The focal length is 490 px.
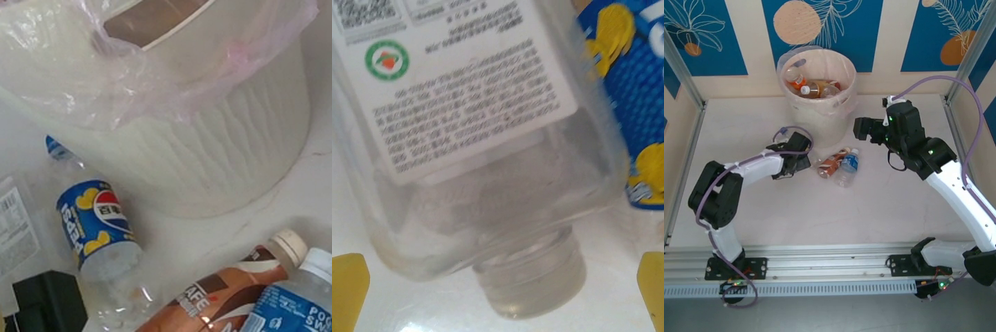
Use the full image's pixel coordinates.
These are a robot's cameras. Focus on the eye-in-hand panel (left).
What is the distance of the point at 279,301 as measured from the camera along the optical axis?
349 millimetres

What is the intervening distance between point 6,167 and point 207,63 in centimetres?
40.9

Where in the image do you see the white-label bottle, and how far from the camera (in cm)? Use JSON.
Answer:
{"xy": [5, 221], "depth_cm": 56.9}

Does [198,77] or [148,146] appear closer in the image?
[198,77]

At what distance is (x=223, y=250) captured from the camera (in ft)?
1.48

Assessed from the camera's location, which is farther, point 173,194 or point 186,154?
point 173,194

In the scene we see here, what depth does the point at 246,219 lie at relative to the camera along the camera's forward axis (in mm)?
455

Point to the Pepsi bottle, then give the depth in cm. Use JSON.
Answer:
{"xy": [92, 227], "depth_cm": 44.7}

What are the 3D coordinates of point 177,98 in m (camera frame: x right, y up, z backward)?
(0.007, 0.037, -0.266)

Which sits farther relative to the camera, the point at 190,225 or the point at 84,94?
the point at 190,225

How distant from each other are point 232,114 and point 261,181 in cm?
12.4

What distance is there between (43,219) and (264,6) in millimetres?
371

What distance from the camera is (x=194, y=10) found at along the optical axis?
243 mm

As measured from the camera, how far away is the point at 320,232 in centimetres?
42.0

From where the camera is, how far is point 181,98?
267mm

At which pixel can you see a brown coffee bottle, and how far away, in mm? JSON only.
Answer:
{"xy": [203, 320], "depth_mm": 371}

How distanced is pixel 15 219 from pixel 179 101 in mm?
355

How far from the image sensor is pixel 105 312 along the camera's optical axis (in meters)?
0.47

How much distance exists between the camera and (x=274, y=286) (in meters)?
0.36

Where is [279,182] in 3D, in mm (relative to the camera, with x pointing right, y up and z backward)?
(108, -16, -458)
